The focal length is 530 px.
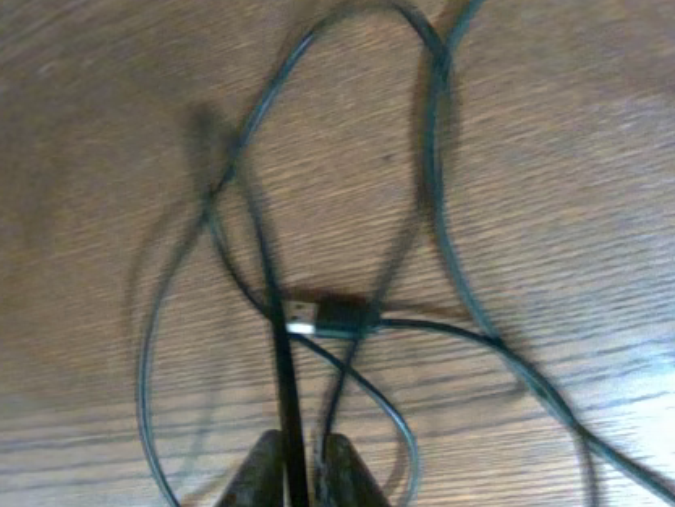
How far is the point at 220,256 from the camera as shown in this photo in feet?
0.646

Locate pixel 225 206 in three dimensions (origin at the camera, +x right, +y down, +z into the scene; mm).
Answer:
(-41, -17, 192)

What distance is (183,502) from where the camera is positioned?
0.735 feet

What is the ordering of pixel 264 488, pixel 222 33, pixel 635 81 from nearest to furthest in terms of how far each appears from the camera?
pixel 264 488
pixel 635 81
pixel 222 33

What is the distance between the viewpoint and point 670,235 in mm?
164

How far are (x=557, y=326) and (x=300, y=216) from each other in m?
0.094

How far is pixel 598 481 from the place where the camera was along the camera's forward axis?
0.184 m

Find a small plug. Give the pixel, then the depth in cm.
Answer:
(322,318), 19.2 cm

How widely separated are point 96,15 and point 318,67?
86 mm

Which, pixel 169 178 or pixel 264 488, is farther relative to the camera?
pixel 169 178

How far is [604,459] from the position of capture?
0.182 meters

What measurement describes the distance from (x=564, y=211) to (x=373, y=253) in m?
0.062

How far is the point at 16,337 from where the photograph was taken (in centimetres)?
22.5

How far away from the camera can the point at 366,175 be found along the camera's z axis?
180 mm

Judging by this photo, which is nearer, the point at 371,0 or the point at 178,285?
the point at 371,0

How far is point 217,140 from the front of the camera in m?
0.188

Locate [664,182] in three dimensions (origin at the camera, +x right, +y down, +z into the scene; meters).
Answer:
(0.098, -0.021, 0.162)
